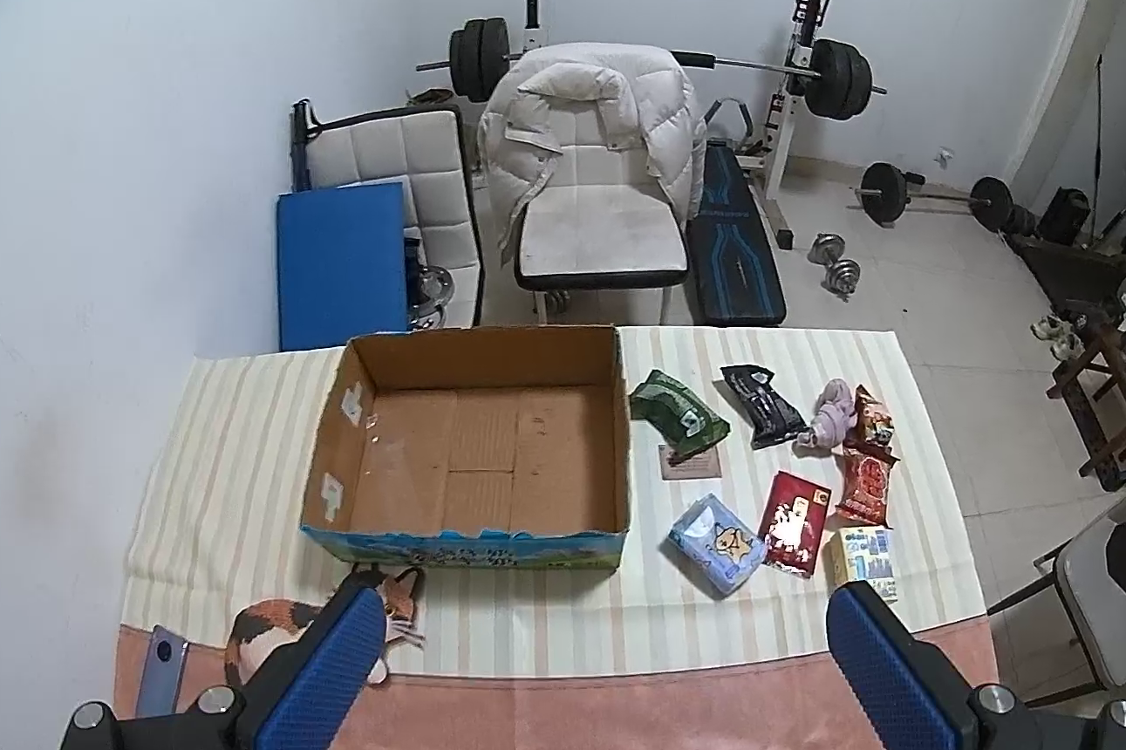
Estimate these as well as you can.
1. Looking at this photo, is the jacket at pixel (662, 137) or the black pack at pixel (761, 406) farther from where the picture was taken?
That's the jacket.
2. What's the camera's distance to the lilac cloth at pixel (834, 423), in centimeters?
Around 63.3 cm.
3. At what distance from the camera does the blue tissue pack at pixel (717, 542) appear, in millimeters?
It's about 573 mm away.
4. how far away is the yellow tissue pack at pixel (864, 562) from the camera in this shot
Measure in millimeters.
Around 558 mm.
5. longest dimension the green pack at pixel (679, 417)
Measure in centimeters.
around 12.0 cm
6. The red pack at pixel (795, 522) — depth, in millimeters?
594 mm.
